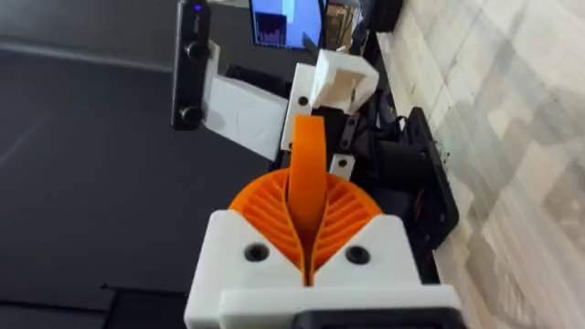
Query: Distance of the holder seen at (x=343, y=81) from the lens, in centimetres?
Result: 22.1
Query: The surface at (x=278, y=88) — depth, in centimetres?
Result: 35.1
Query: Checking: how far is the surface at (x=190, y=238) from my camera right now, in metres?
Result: 2.276
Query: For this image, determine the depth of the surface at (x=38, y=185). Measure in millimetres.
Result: 2479
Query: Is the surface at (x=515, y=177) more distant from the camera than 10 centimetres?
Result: Yep.
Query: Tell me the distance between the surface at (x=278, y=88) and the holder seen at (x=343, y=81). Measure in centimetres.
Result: 14.1
